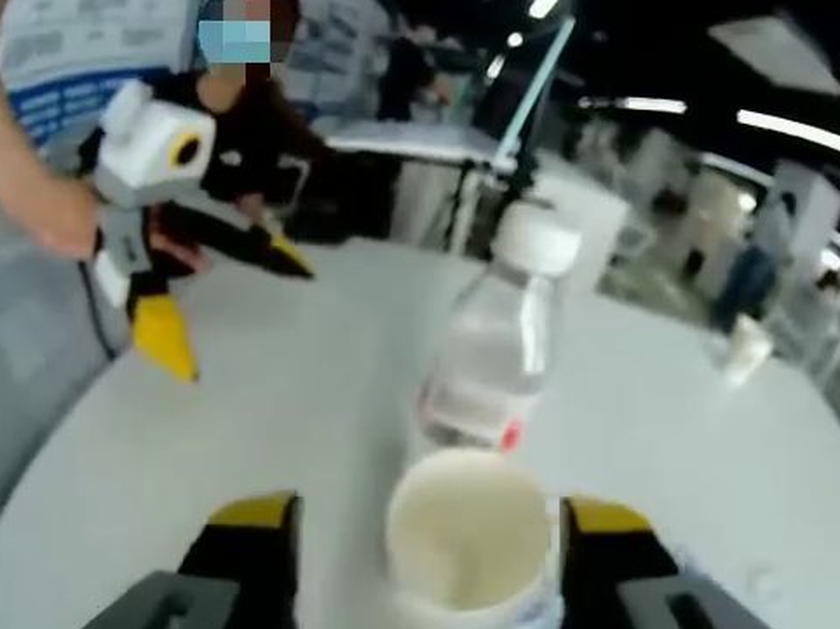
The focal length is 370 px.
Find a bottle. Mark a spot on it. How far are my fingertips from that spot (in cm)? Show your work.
Where the fingertips would meet: at (455, 487), depth ≈ 12.8 cm
Bottle: at (488, 371), depth ≈ 14.7 cm
Forward = object depth − fingertip depth = 14.7 − 12.8 = 1.9 cm
Right of the fingertips ≈ 1.5 cm
Down from the fingertips ≈ -4.1 cm
Straight-line distance = √(forward² + right² + down²) = √(1.9² + 1.5² + (-4.1)²) = 4.8 cm
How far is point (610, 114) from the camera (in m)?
3.337
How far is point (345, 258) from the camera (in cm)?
46.4
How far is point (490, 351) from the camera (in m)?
0.145
